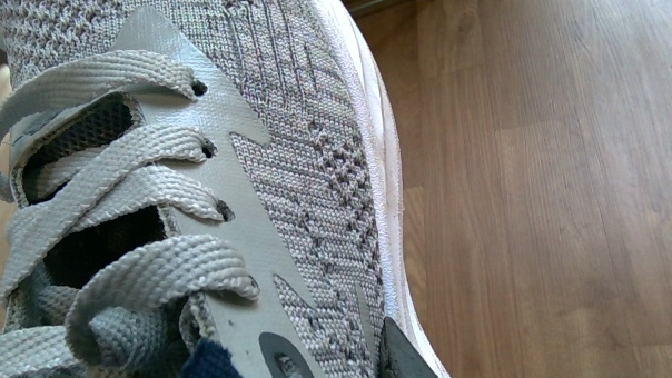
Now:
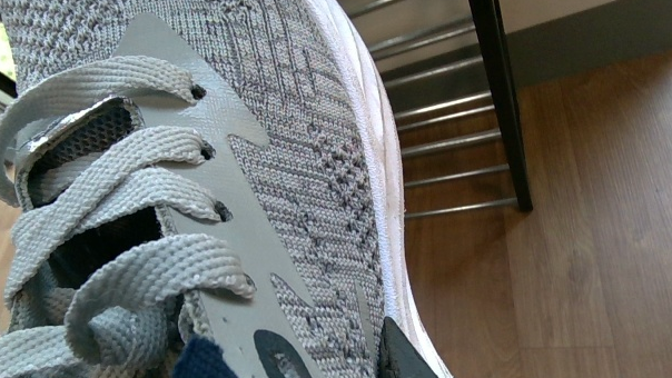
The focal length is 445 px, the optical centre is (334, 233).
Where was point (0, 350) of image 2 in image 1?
moved
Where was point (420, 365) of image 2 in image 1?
on the gripper
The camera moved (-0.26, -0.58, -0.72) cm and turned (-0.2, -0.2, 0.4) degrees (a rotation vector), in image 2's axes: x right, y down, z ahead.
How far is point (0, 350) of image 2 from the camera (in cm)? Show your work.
In image 1: it moved, so can't triangulate
Depth ≈ 7.2 cm
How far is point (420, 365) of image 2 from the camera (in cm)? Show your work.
In image 1: it moves with the camera, so can't triangulate
Depth ≈ 8.0 cm
